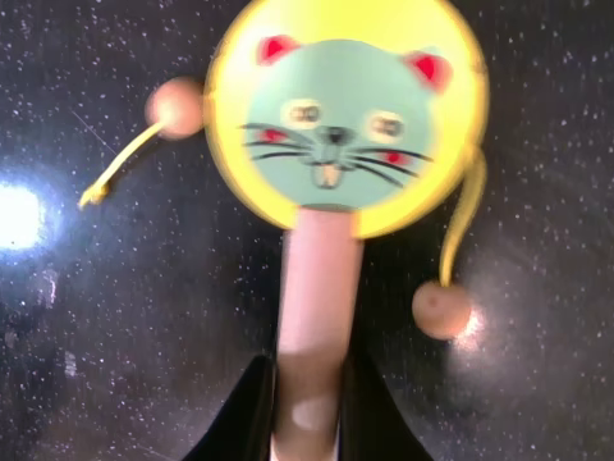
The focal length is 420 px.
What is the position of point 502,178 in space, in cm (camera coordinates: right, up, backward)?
(4.0, 1.1, -9.0)

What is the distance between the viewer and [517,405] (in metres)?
0.102

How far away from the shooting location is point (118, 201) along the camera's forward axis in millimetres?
99

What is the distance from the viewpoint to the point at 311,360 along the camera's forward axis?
0.083 m

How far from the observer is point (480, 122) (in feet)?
0.288

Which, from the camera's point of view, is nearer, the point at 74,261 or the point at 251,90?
the point at 251,90

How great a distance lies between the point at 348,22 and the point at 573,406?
0.098m

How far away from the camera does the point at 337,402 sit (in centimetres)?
8.3

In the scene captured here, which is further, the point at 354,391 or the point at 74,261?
the point at 74,261

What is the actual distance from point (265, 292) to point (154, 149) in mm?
43

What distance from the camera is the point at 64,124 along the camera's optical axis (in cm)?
9.6

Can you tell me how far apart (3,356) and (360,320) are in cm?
10.2

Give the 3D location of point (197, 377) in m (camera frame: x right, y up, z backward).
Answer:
(-0.029, -0.039, -0.109)

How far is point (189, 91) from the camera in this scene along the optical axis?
8.8cm

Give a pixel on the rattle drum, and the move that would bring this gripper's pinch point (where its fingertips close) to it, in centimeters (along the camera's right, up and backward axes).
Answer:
[338,122], offset (1.2, 5.1, 2.4)

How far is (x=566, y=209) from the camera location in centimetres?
9.1

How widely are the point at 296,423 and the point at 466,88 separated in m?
0.069
